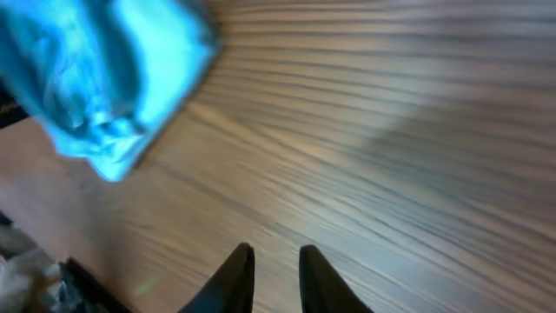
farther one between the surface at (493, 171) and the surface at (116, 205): the surface at (116, 205)
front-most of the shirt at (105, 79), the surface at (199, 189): the shirt at (105, 79)
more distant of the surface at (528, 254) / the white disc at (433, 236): can't see any white disc
